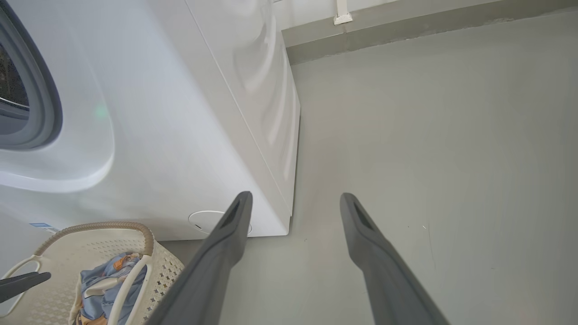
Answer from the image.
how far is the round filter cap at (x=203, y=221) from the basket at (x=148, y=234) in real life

Around 8.2cm, point to point.

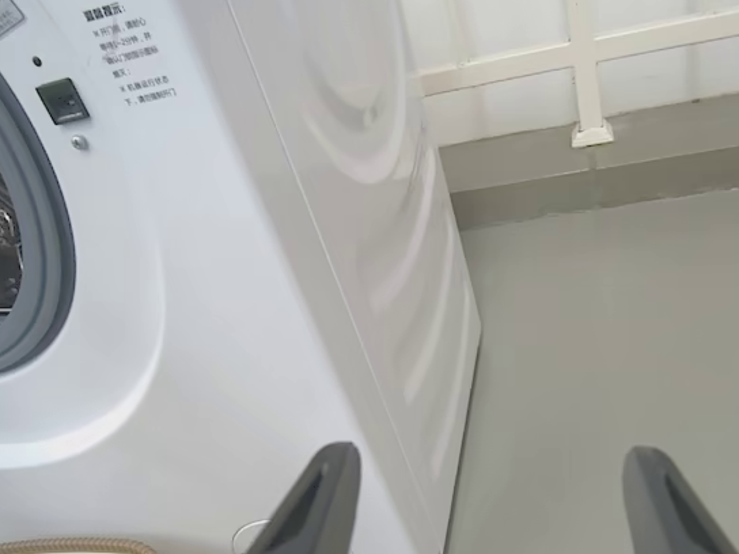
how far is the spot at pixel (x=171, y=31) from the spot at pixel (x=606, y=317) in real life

Around 65.9cm, point to point.

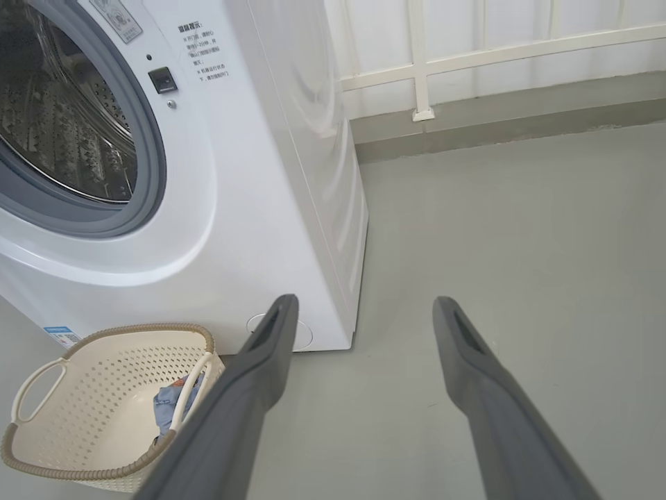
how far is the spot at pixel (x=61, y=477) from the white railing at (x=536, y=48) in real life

Around 135.4cm, point to point.

